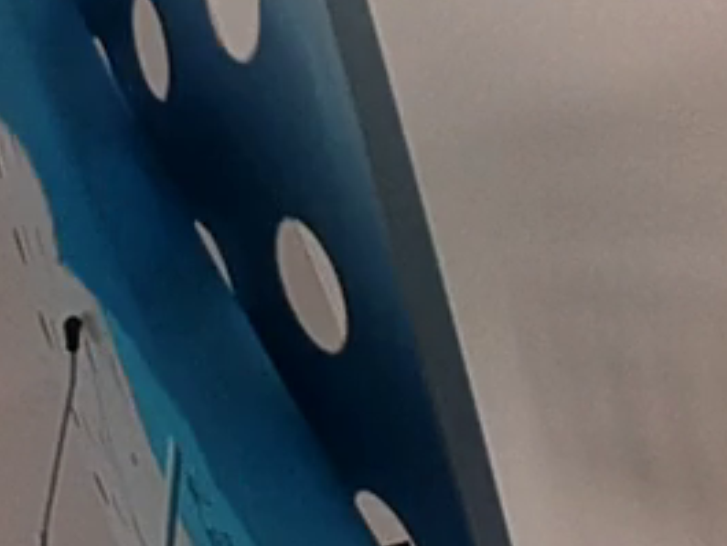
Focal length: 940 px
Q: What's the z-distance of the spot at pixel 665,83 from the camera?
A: 494 mm.
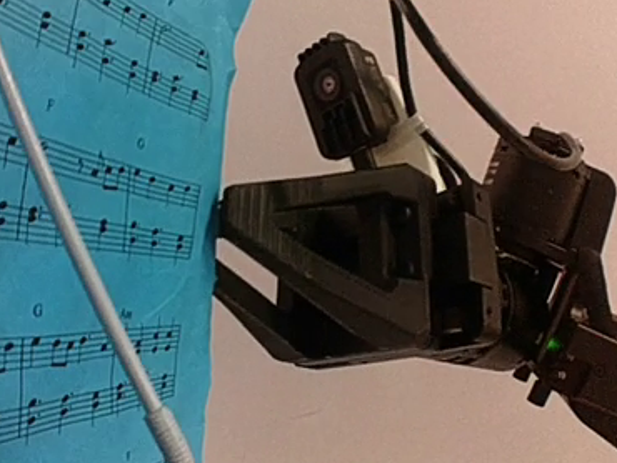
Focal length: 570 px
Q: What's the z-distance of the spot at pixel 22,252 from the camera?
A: 104 mm.
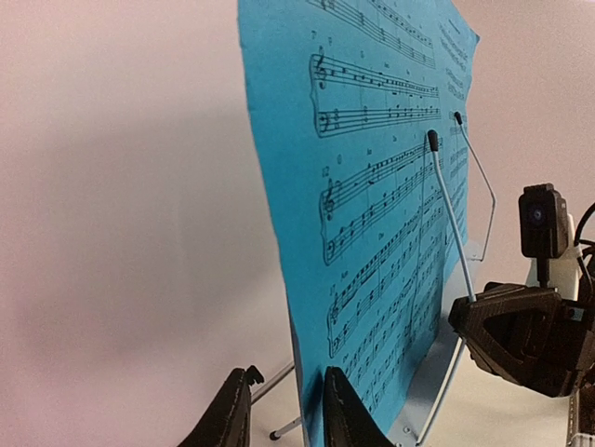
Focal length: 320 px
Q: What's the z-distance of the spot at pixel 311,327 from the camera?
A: 90 mm.
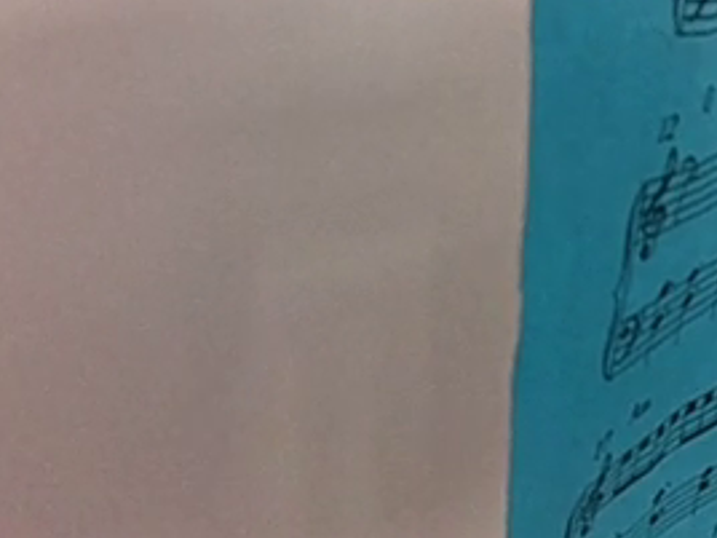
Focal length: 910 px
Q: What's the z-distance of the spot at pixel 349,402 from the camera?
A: 550 mm.
